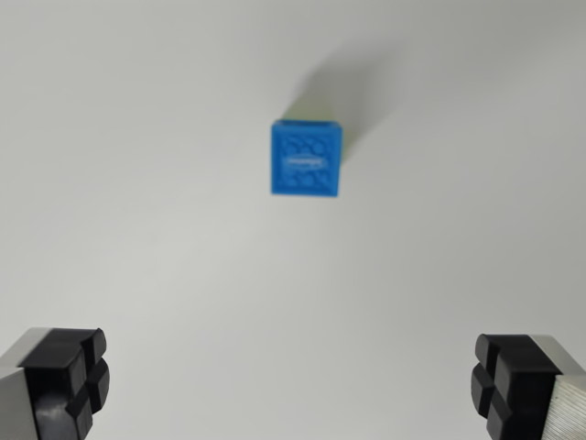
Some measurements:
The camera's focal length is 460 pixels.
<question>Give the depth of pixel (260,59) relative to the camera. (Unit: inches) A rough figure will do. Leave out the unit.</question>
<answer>17</answer>
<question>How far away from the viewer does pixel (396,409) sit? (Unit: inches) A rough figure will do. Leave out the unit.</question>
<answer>21</answer>
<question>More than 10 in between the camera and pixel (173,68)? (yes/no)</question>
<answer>yes</answer>
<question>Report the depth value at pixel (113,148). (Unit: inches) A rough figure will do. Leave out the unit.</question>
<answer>18</answer>
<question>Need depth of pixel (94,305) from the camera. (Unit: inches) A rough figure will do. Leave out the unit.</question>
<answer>20</answer>
